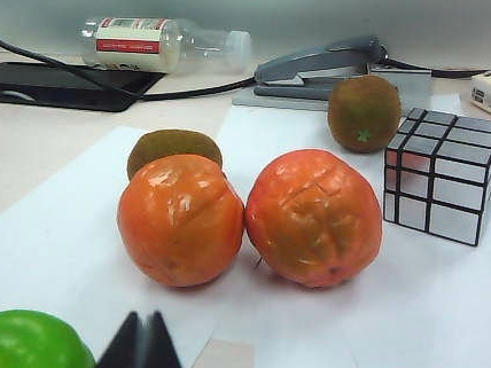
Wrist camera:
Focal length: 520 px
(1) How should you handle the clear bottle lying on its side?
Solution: Grip it gently around the body so the thin plastic doesn't crush and it doesn't roll away.
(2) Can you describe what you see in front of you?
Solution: Two orange-red round fruits sit side by side on white paper, with two brown fuzzy fruits behind them and part of a bright green round object at the lower left. A cube with silvery squares is on the right. Farther back are a grey stapler, a clear bottle on its side and a dark cable.
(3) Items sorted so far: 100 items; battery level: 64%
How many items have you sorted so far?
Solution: 100 items.
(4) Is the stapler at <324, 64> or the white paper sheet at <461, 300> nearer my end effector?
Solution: Go with the white paper sheet.
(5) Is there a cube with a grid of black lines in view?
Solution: Yes, there is.
